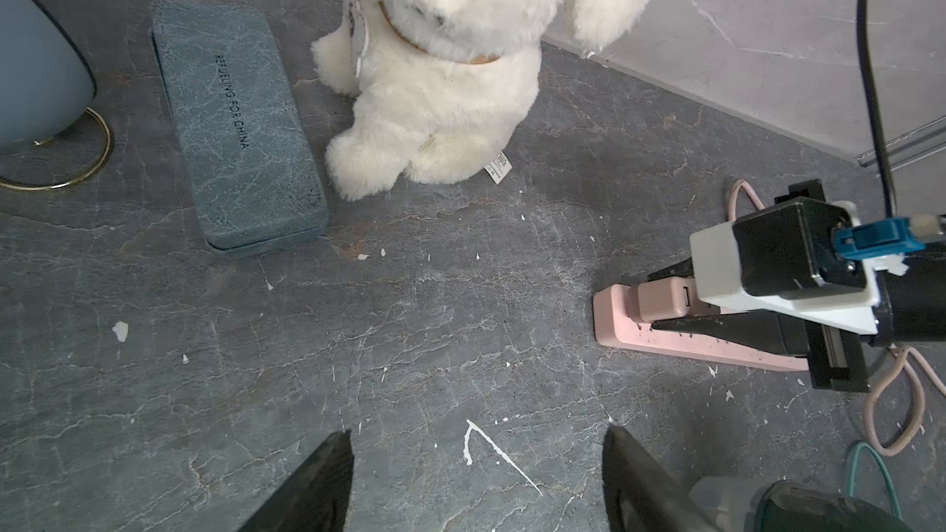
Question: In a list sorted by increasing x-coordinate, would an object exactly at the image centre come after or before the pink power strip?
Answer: before

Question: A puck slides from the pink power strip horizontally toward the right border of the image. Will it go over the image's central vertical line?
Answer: no

